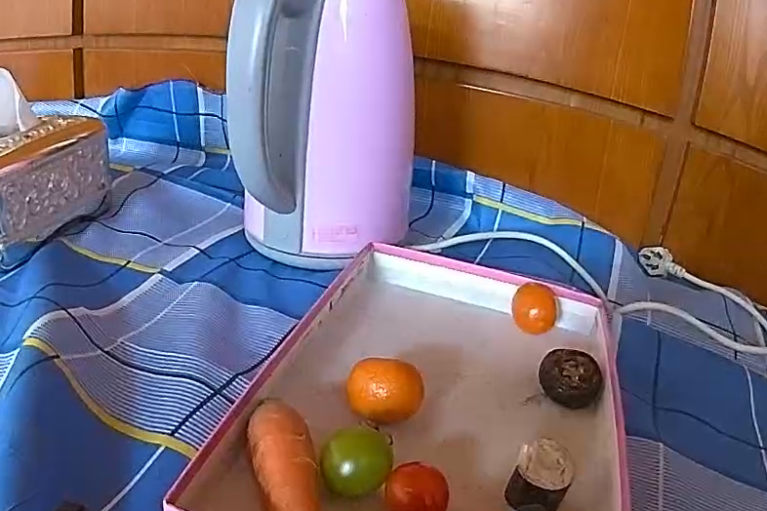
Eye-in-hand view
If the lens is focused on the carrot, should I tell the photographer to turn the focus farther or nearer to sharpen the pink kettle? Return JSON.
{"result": "farther"}

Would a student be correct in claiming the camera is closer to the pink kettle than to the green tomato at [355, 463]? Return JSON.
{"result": "no"}

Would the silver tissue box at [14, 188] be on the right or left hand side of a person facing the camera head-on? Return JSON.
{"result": "right"}

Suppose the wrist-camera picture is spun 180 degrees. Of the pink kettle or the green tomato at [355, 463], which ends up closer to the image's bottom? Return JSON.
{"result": "the pink kettle"}

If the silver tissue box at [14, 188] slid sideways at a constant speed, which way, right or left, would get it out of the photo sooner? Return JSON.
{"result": "left"}

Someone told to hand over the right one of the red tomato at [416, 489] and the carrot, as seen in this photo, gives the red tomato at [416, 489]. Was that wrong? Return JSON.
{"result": "no"}

